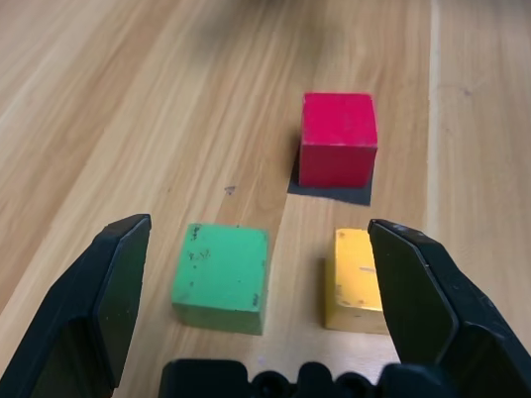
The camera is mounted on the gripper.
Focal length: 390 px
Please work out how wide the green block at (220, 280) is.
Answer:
approx. 1.5 inches
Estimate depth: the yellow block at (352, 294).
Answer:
approx. 6.4 inches
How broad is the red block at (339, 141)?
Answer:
approx. 1.5 inches
